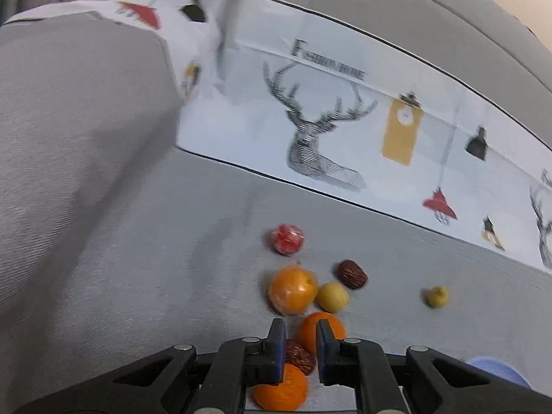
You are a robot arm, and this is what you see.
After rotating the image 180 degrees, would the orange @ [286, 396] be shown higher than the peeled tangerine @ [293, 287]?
yes

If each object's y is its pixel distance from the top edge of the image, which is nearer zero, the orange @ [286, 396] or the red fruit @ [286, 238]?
the red fruit

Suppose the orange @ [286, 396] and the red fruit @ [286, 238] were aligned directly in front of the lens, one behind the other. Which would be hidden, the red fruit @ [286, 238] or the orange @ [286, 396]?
the red fruit

